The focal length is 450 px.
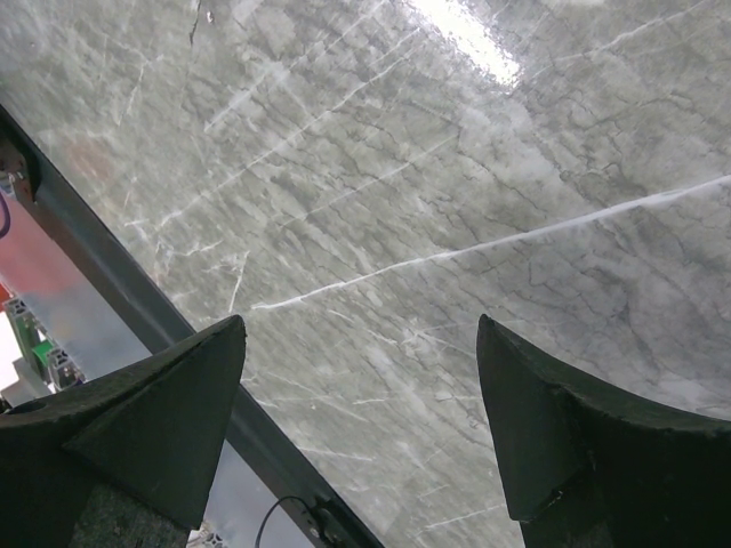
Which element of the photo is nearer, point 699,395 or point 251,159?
point 699,395

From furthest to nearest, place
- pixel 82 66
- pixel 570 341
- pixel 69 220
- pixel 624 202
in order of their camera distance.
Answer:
pixel 69 220
pixel 82 66
pixel 570 341
pixel 624 202

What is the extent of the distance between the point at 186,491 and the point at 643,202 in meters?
0.15

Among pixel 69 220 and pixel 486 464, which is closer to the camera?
pixel 486 464

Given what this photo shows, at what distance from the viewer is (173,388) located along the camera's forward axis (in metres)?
0.10

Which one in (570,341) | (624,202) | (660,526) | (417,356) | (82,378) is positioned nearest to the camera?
(660,526)

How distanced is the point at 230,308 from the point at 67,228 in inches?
9.68

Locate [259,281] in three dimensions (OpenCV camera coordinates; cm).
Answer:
(-7.2, 0.6, 28.4)

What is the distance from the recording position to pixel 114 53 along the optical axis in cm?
26.1

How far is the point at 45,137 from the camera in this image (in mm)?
383

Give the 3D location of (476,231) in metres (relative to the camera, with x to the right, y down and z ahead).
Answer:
(0.039, -0.016, 0.173)

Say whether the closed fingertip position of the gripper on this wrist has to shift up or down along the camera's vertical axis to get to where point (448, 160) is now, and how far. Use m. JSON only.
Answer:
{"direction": "up", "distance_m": 0.060}

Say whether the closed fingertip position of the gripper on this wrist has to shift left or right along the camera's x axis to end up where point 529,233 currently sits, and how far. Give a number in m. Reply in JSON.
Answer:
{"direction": "right", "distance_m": 0.061}

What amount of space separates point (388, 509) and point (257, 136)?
273 millimetres

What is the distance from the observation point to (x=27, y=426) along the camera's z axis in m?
0.06

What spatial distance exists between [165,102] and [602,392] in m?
0.26

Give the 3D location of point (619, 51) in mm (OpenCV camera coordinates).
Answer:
(66, -59, 120)

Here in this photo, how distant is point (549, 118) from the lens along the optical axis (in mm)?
138

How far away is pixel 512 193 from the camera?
157 millimetres

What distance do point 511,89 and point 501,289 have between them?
75 mm

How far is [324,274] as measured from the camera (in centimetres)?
24.1

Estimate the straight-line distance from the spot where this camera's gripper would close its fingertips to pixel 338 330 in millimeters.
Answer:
111

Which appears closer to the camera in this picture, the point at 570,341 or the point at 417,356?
the point at 570,341

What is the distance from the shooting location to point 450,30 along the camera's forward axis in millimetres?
143

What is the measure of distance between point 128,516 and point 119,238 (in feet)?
1.19

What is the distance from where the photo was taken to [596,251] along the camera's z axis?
0.15 metres

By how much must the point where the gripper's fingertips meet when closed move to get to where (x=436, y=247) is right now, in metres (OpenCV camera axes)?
(0.031, -0.029, 0.039)
